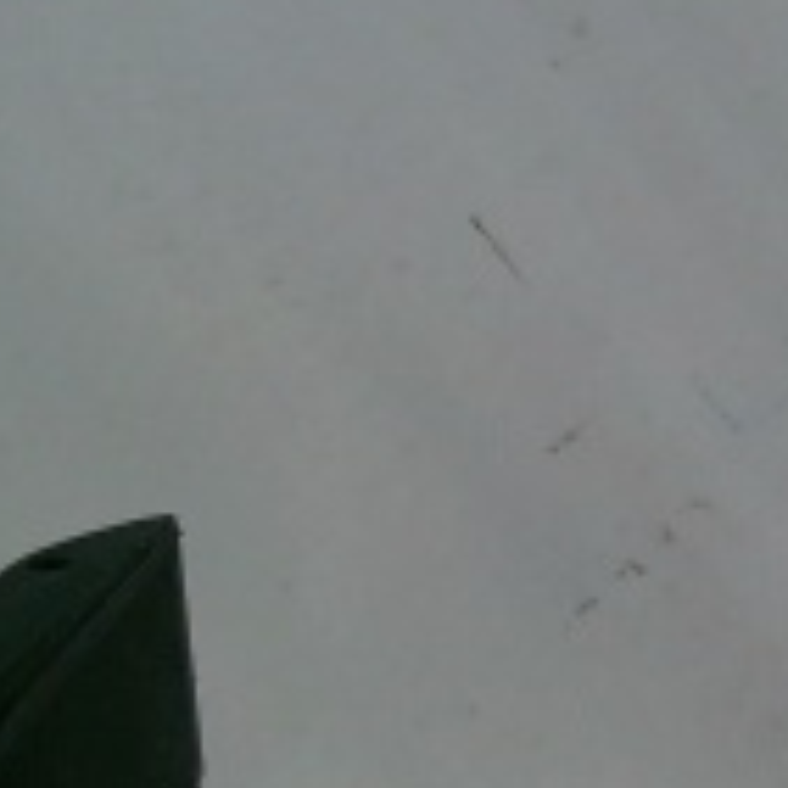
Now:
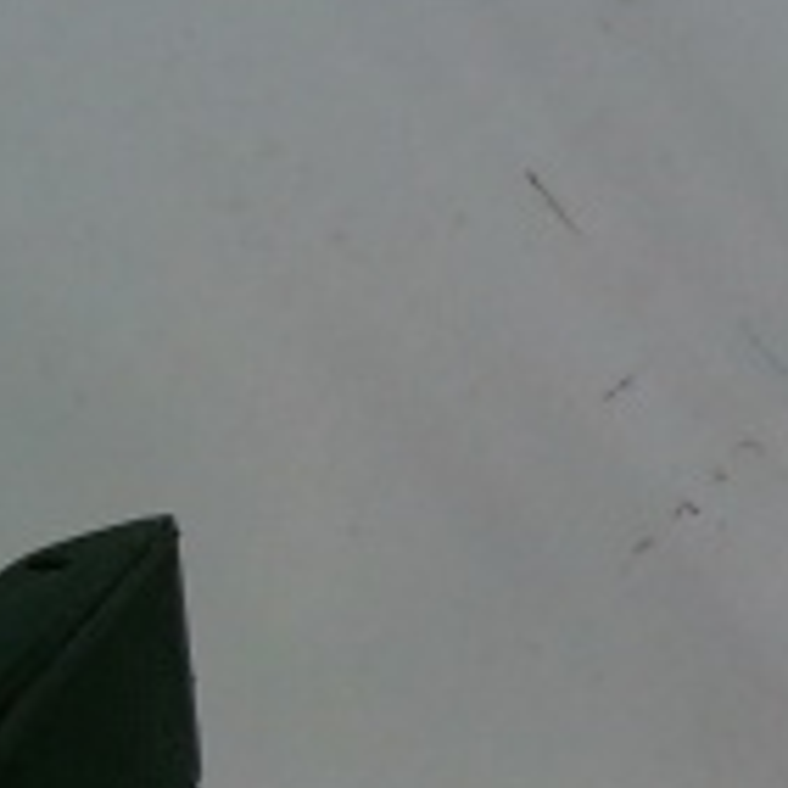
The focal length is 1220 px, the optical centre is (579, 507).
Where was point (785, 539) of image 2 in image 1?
[735, 600]
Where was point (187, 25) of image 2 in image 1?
[119, 59]
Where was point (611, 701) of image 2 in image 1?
[551, 766]
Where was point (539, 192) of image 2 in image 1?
[484, 236]
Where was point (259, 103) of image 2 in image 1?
[194, 141]
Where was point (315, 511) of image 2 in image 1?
[247, 565]
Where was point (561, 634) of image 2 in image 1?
[500, 696]
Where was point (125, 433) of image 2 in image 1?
[52, 482]
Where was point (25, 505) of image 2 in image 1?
out of view
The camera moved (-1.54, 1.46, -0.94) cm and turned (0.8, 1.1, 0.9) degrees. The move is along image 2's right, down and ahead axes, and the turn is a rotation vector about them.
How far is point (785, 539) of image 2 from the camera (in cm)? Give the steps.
Same point in image 1: (735, 600)
Lens distortion: small
Corrected for the turn = (735, 600) rotated by (-0.8, -1.1, -0.9) degrees = (713, 615)
Shift in y = 615 - 539 = 76 px
Pixels from centre = 615 - 507 = 108 px
Depth = (focal length * move down - pixels from centre * move ahead) / shift = (1220 * 1.46 - 108 * (-0.94)) / 76 = (1781.2 - (-101.52)) / 76 = 1882.72 / 76 = 24.8 cm
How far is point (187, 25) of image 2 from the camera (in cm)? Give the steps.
Same point in image 1: (119, 59)
Lens distortion: small
Corrected for the turn = (119, 59) rotated by (-0.8, -1.1, -0.9) degrees = (88, 82)
Shift in x = 88 - 187 = -99 px
Pixels from centre = 88 - 579 = -491 px
Depth = (focal length * move right - pixels from centre * move ahead) / shift = (1220 * (-1.54) - (-491) * (-0.94)) / (-99) = (-1878.8 - 461.54) / (-99) = -2340.34 / (-99) = 23.6 cm
